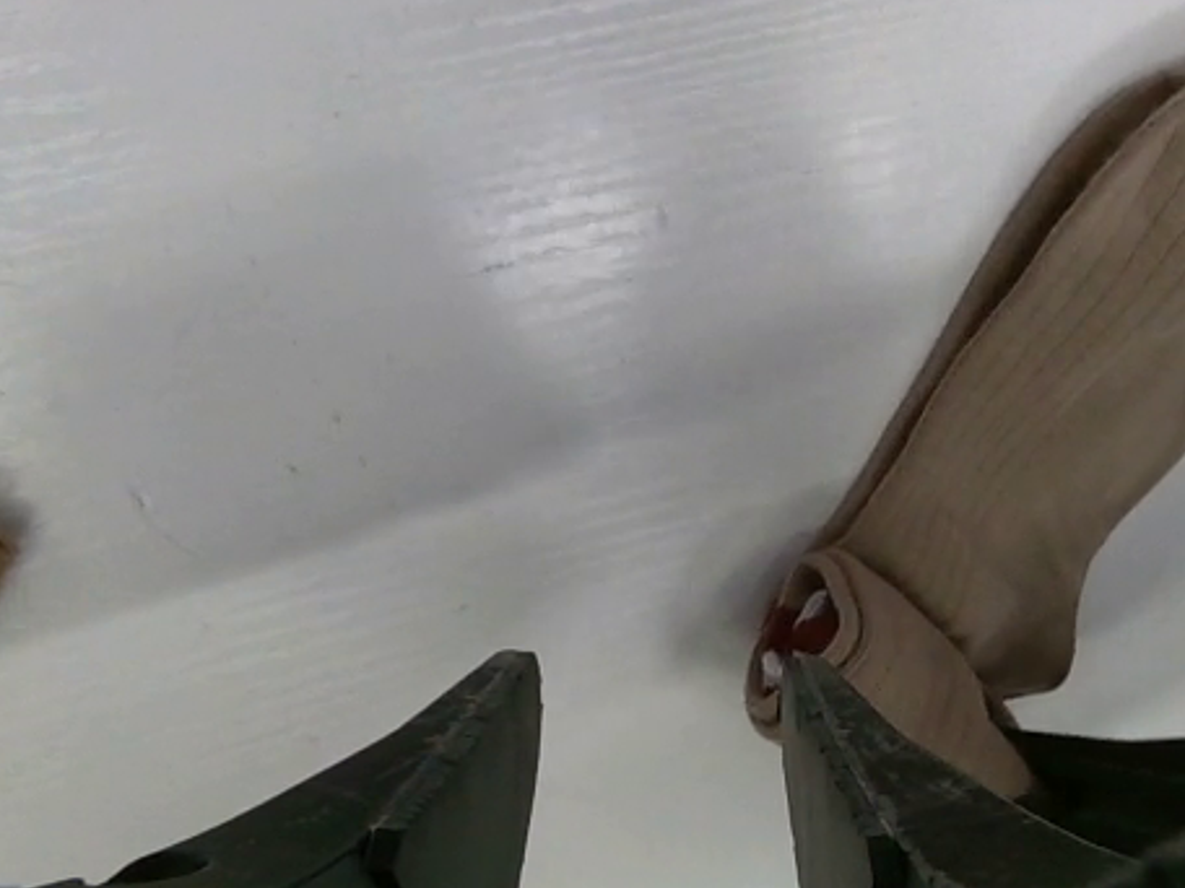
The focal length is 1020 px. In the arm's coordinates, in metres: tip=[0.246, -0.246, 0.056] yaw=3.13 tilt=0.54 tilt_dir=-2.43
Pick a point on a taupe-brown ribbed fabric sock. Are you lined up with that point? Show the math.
Taupe-brown ribbed fabric sock: pixel (1168, 234)
Spot straight below the gripper: (563, 530)
Offset right in the image: about 0.126 m
Offset up in the image: about 0.041 m
Image right, in the arm's axes = (cos(yaw), sin(yaw)) = (cos(3.13), sin(3.13)) = (-1.000, 0.012)
Image up, in the arm's axes = (-sin(yaw), cos(yaw)) = (-0.012, -1.000)
Move = offset right * image right + offset up * image up = 0.126 * (-1.000, 0.012) + 0.041 * (-0.012, -1.000) = (-0.126, -0.039) m
Target = tip + move = (0.246, -0.246) + (-0.126, -0.039) = (0.120, -0.285) m
Distance to move = sqrt((-0.126)^2 + (-0.039)^2) = 0.132 m
Lined up (within 0.02 m)? 0.132 >= 0.02, so no
